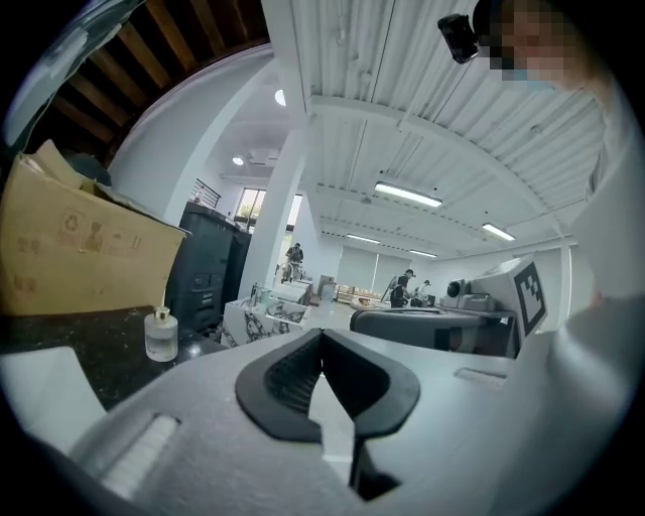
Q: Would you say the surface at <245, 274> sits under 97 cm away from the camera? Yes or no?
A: No
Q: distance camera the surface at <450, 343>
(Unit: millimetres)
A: 81
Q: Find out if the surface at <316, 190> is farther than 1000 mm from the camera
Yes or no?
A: Yes
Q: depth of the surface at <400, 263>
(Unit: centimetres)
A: 433.7
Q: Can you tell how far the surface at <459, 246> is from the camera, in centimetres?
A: 351.0
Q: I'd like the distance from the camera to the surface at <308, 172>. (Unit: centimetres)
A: 247.9
